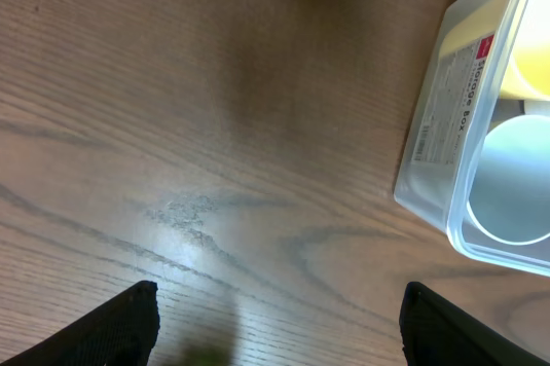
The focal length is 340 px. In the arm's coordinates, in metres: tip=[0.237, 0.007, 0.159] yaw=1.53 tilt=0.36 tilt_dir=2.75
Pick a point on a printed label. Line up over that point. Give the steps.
Printed label: pixel (455, 83)
Where the gripper would land: (246, 198)
Gap right in the image ≈ 0.127 m
Gap up in the image ≈ 0.082 m
Image right, in the arm's axes = (cos(yaw), sin(yaw)) = (cos(1.53), sin(1.53)) = (0.041, 0.999)
Image up, in the arm's axes = (-sin(yaw), cos(yaw)) = (-0.999, 0.041)
Move = gap right * image right + gap up * image up = 0.127 * (0.041, 0.999) + 0.082 * (-0.999, 0.041) = (-0.077, 0.130) m
Target = tip + move = (0.237, 0.007) + (-0.077, 0.130) = (0.160, 0.137) m
Distance to move = sqrt((-0.077)^2 + 0.130^2) = 0.151 m
Already lined up (within 0.02 m)? 0.151 >= 0.02, so no
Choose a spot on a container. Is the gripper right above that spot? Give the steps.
Container: pixel (461, 108)
Where the gripper would land: (246, 198)
Gap right in the image ≈ 0.119 m
Gap up in the image ≈ 0.065 m
Image right, in the arm's axes = (cos(yaw), sin(yaw)) = (cos(1.53), sin(1.53)) = (0.041, 0.999)
Image up, in the arm's axes = (-sin(yaw), cos(yaw)) = (-0.999, 0.041)
Move = gap right * image right + gap up * image up = 0.119 * (0.041, 0.999) + 0.065 * (-0.999, 0.041) = (-0.060, 0.122) m
Target = tip + move = (0.237, 0.007) + (-0.060, 0.122) = (0.177, 0.129) m
Distance to move = sqrt((-0.060)^2 + 0.122^2) = 0.136 m
Lined up (within 0.02 m)? 0.136 >= 0.02, so no
